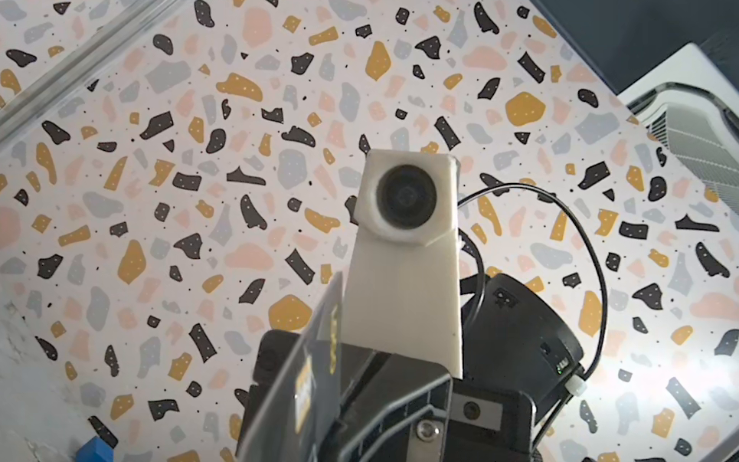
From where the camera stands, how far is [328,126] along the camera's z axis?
2.710 ft

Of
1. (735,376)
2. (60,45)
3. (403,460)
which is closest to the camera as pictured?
(403,460)

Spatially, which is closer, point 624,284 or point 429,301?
point 429,301

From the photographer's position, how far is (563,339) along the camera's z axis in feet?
0.863

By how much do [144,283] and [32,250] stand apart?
182 millimetres

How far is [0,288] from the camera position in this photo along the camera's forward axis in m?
0.640

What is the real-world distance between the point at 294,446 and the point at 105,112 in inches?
32.66

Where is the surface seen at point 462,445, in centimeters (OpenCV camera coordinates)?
(3.1, 7.1, 19.0)

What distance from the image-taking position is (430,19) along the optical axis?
0.871 m

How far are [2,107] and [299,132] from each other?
1.516ft

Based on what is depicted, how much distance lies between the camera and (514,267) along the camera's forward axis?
2.702 ft

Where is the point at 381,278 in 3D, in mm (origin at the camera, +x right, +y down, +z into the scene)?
(3, 17, 201)

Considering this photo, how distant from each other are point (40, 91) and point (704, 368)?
3.482ft

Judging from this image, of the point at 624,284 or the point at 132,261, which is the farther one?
the point at 624,284

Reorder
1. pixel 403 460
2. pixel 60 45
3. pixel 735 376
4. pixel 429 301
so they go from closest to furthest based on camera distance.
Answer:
pixel 403 460 → pixel 429 301 → pixel 60 45 → pixel 735 376

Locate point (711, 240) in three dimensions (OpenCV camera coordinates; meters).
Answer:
(0.499, 0.012, 0.858)

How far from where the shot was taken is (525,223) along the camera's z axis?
0.836 meters

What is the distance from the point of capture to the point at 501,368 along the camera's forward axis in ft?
0.852

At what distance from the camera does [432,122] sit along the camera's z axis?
84.6cm

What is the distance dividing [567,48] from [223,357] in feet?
2.340

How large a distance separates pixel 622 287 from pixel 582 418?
0.189m

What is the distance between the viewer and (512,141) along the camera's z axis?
85.5cm

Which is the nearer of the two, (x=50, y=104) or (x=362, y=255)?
(x=362, y=255)
